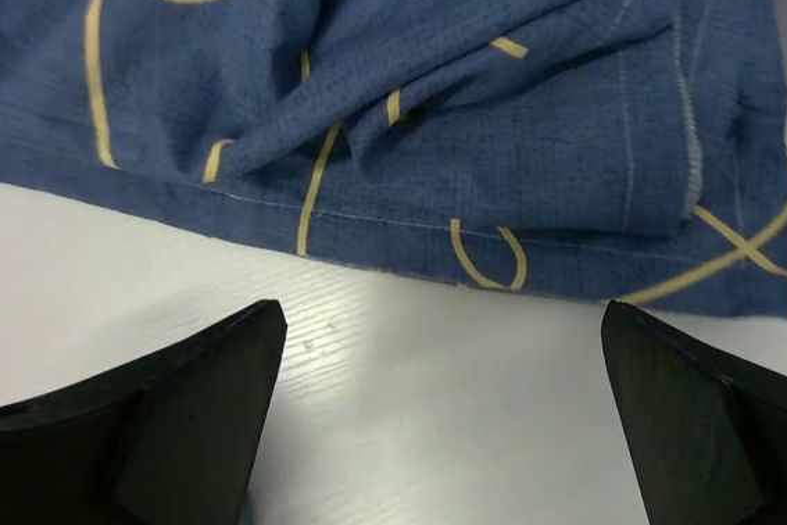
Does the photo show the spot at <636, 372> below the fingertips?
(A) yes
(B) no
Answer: A
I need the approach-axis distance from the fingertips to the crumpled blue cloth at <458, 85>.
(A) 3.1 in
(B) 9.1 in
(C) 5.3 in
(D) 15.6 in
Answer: A
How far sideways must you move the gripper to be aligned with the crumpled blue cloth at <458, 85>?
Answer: 0.2 in to the right
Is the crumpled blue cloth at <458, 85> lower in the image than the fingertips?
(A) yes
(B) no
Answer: B
